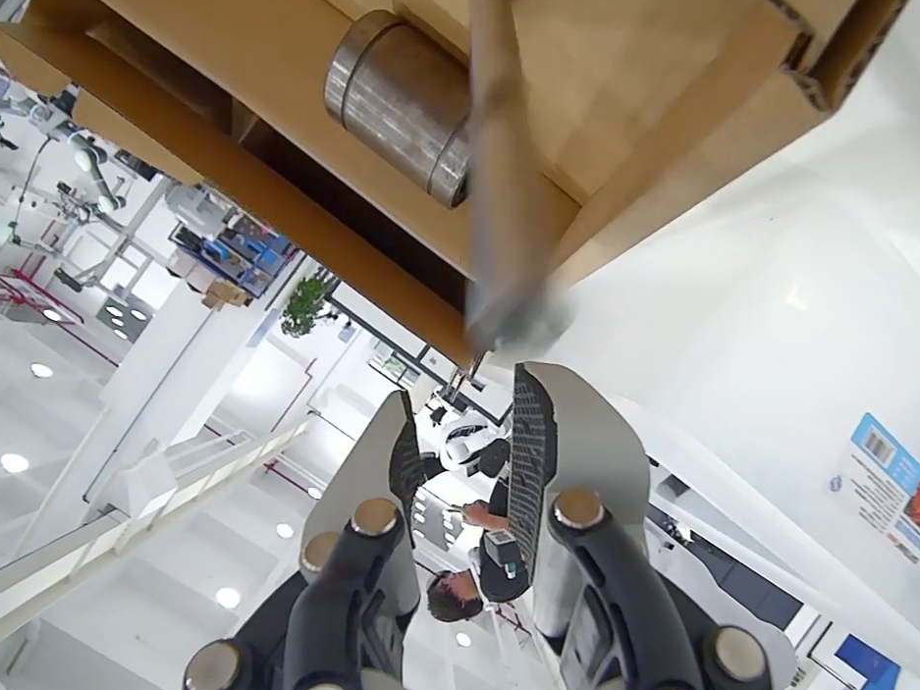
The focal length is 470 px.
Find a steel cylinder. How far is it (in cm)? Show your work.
Location: (397, 97)
Edges: (376, 153), (455, 52)
Span in pixels = √((455 - 376)² + (153 - 52)²) = 128 px
Actual span ≈ 5.4 cm
Depth = focal length · actual span / span in pixels = 470 · 5.4 / 128 = 19.8 cm
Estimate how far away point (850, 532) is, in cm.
14.9
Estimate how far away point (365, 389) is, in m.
6.151
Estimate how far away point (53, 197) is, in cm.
419.0
